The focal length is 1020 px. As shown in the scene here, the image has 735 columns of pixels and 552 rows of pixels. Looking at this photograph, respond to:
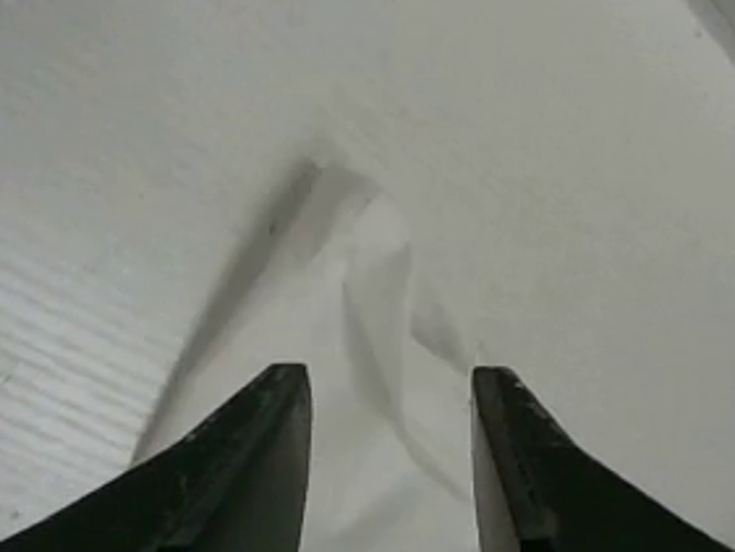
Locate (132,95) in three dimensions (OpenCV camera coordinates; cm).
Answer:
(-5.4, -4.1, 23.6)

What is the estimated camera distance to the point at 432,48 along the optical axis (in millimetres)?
299

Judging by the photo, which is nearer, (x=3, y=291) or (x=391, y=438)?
(x=3, y=291)

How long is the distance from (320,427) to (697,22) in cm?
23.4

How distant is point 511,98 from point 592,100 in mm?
42

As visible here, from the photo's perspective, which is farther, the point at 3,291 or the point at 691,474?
the point at 691,474

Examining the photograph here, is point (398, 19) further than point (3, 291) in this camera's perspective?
Yes

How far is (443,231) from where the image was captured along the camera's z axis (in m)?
0.300

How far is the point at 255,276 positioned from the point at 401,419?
61 mm

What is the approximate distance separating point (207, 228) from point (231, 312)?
0.021 meters

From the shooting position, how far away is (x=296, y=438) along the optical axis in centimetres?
15.2

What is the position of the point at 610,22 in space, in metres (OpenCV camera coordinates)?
(0.086, -0.090, 0.356)

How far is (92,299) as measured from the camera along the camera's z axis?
0.229 m

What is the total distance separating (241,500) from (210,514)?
0.014m

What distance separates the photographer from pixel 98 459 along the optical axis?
0.752ft

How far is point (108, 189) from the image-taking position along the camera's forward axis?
0.761ft

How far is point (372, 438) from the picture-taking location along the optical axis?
0.921ft

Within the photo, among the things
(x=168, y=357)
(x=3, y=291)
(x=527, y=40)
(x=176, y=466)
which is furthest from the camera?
(x=527, y=40)

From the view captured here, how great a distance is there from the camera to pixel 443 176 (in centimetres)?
30.0

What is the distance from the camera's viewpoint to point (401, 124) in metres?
0.290

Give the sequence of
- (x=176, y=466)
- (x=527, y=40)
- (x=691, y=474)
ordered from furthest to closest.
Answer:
(x=691, y=474) → (x=527, y=40) → (x=176, y=466)

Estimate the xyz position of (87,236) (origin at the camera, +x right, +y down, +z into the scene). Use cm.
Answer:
(-6.2, -0.9, 22.9)

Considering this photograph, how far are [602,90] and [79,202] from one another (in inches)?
7.78
